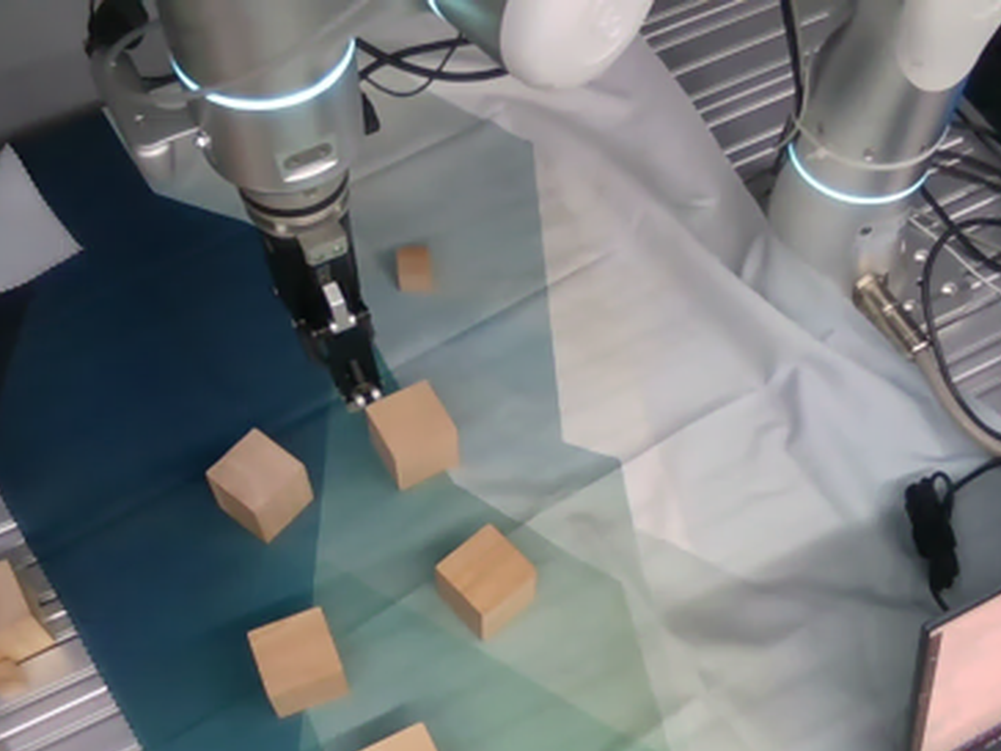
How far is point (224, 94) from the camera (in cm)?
67.5
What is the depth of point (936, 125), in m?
1.023
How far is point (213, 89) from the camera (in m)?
0.674
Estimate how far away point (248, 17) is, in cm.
62.7
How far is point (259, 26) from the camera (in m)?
0.633
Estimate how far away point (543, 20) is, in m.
0.612
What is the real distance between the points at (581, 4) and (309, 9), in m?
0.139
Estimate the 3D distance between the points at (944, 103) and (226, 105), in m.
0.588
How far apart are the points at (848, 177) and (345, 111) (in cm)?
50.2
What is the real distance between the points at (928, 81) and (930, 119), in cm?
5.2
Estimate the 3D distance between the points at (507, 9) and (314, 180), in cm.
17.8
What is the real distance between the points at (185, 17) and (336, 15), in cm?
7.9
